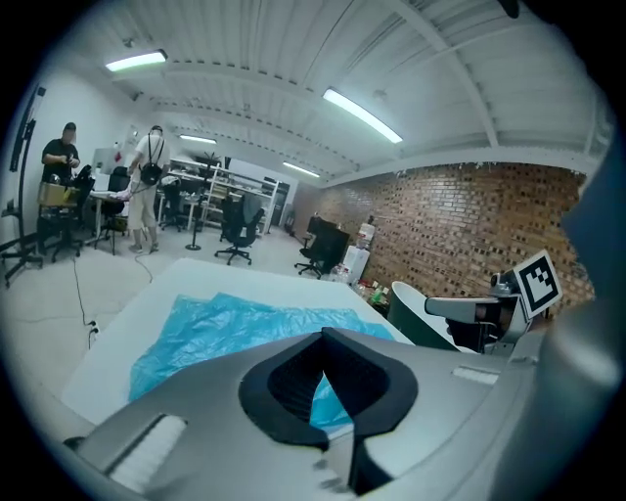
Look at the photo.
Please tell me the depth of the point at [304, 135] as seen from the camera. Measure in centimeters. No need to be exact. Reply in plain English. The point at [304, 135] has a depth from the camera of 277cm.
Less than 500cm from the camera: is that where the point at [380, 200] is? Yes.
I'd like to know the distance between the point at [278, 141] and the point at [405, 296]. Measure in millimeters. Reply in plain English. Between the point at [278, 141] and the point at [405, 296], the distance is 4349mm.
